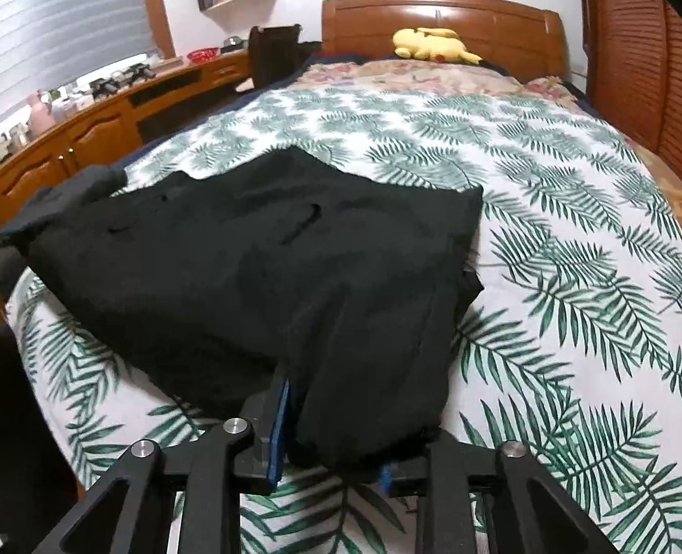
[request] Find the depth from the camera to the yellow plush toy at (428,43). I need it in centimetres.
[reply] 120.2 centimetres
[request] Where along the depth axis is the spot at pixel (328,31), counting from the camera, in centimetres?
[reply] 149.7 centimetres
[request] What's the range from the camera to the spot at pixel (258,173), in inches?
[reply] 13.9 inches
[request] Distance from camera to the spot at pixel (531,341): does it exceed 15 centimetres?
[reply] Yes
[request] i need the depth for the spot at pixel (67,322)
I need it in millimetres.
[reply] 221 millimetres
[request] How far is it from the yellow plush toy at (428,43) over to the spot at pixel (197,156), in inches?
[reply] 53.7 inches
